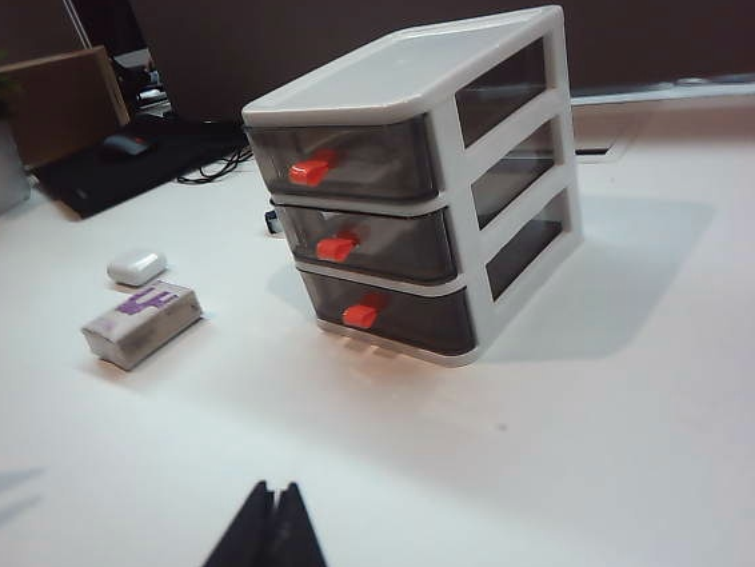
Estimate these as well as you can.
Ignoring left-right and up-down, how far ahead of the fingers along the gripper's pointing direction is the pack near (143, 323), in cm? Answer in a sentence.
In the pointing direction, the distance still to close between the jaws and the pack near (143, 323) is 28.9 cm.
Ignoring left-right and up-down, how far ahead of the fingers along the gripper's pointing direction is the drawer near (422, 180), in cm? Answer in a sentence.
In the pointing direction, the distance still to close between the jaws and the drawer near (422, 180) is 21.0 cm.
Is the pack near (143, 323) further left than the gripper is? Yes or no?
Yes.
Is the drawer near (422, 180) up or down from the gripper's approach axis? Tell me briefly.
You'd move down.
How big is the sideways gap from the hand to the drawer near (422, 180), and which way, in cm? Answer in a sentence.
The left/right gap between the gripper fingers and the drawer near (422, 180) measures 4.6 cm to the right.
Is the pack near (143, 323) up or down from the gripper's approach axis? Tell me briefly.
It's down.
